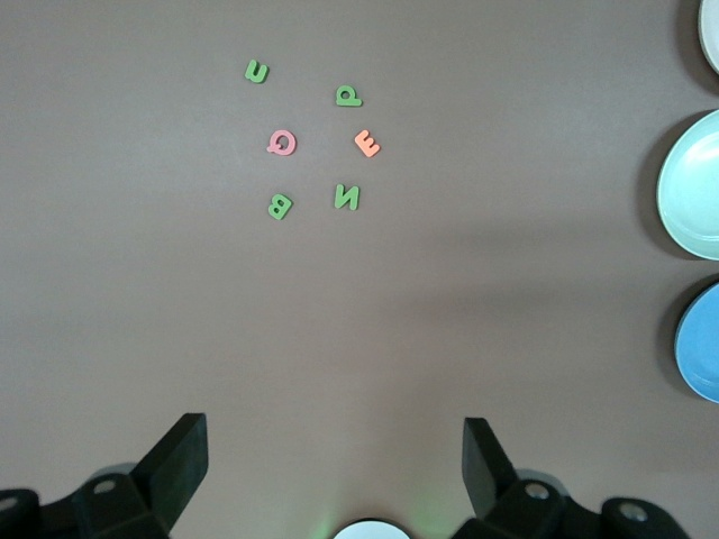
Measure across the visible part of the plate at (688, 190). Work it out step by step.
Actual size ≈ 15.6 cm
Edge pixels: (688, 129), (688, 250)
Apparent size = 250 − 129 = 121 px
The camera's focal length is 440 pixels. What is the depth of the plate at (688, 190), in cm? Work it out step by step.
Depth = focal length × actual size ÷ apparent size = 440 × 15.6 ÷ 121 = 56.7 cm
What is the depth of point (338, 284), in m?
0.62
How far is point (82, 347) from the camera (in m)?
0.64
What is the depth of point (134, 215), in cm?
60.2
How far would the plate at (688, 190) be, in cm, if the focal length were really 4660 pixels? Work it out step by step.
Depth = focal length × actual size ÷ apparent size = 4660 × 15.6 ÷ 121 = 600.8 cm
